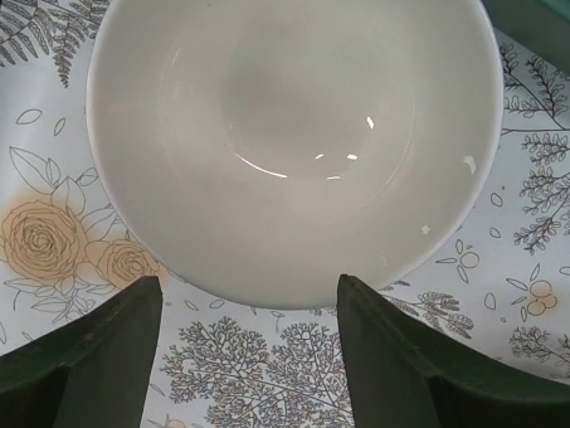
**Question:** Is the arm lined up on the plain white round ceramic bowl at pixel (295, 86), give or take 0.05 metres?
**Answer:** Yes

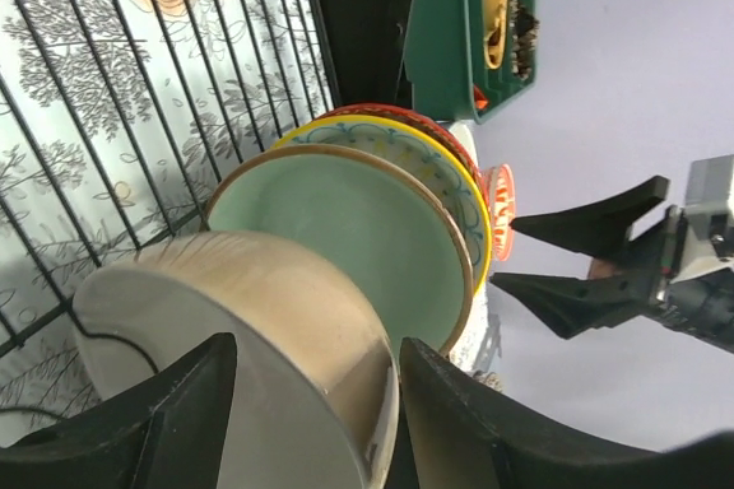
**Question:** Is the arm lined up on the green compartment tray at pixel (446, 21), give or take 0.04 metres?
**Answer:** No

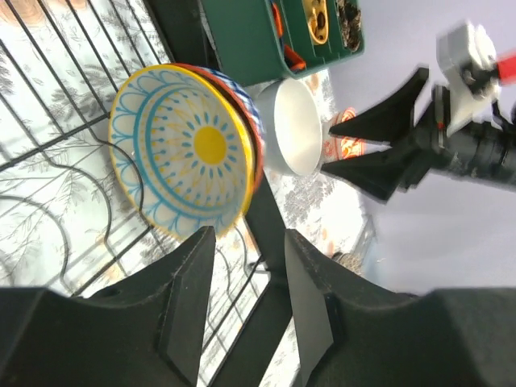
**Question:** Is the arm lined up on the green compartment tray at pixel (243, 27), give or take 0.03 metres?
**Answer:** Yes

